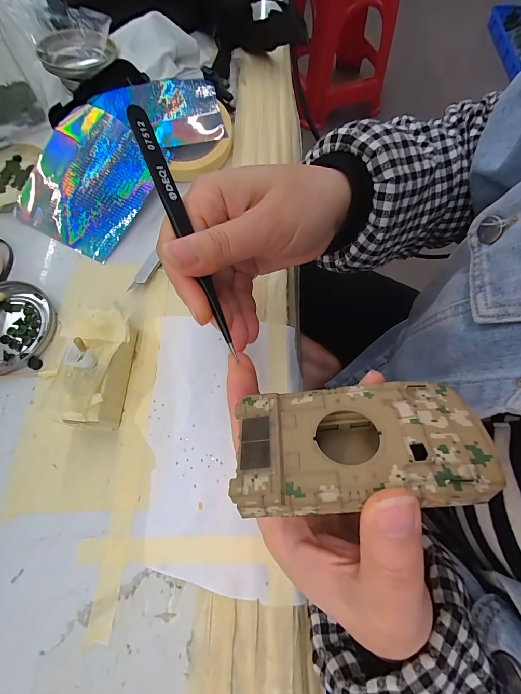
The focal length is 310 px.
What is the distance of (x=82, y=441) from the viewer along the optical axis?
0.224 m

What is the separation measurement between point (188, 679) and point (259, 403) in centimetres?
17.3

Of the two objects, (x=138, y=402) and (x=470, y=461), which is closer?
(x=470, y=461)

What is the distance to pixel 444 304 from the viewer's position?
22.9 centimetres

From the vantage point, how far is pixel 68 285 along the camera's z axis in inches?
10.64

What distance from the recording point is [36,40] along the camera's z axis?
0.322m

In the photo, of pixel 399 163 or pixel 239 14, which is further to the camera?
pixel 239 14

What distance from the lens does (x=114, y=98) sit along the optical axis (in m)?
0.303

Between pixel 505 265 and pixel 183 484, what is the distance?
0.242m

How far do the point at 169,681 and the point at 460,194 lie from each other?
15.56 inches

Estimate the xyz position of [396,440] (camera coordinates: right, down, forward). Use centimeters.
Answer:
(5.2, 3.6, 12.0)

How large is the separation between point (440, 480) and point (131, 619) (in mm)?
201

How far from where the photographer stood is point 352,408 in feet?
0.439

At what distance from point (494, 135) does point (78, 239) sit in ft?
1.146

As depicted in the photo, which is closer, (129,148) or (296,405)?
(296,405)

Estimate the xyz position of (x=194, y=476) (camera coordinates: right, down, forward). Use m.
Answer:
(-0.045, 0.089, 0.215)

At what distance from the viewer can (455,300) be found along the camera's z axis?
0.218 metres

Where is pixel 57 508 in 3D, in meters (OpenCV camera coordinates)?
(-0.137, 0.109, 0.210)

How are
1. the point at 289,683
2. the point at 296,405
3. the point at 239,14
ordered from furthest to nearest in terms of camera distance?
the point at 239,14, the point at 289,683, the point at 296,405

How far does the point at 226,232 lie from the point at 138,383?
0.144m

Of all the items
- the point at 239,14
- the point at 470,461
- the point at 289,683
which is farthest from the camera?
the point at 239,14

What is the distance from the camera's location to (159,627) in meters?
0.187

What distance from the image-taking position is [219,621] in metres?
0.185
